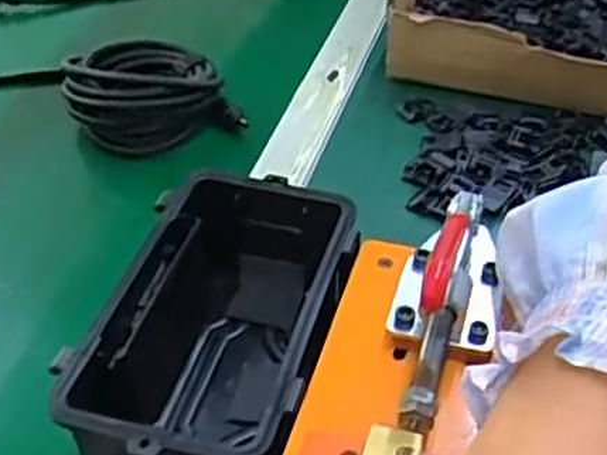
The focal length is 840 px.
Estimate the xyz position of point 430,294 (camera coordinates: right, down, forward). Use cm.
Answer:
(4.5, 2.4, 29.6)

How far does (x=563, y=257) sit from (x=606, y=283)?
29 mm

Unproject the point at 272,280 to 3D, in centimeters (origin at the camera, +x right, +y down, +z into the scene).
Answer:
(-1.8, 3.2, 50.6)

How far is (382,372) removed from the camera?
378 millimetres

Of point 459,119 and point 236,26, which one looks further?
point 236,26

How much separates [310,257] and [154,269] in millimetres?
100

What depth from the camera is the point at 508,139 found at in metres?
0.612

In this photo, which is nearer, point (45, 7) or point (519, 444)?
point (519, 444)

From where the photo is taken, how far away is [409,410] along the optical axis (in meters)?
0.319

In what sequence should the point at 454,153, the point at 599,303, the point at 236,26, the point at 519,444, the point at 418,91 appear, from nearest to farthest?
the point at 519,444 < the point at 599,303 < the point at 454,153 < the point at 418,91 < the point at 236,26

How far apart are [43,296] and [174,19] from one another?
30.0 centimetres

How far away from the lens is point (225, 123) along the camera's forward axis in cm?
64.7

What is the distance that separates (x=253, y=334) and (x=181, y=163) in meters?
0.205

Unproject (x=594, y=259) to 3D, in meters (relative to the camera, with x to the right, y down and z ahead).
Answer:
(0.114, 0.012, 0.318)

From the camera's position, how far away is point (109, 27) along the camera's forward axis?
830mm

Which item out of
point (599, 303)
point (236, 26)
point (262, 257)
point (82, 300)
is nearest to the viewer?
point (599, 303)

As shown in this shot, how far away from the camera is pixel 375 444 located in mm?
307

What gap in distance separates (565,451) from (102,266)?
1.778 feet

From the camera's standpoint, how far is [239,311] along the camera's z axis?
510 mm

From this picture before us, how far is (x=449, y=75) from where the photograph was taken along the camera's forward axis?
0.662 m

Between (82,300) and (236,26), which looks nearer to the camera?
(82,300)

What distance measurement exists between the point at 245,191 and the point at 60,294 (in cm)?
35.0

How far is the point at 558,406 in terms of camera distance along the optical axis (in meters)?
0.275
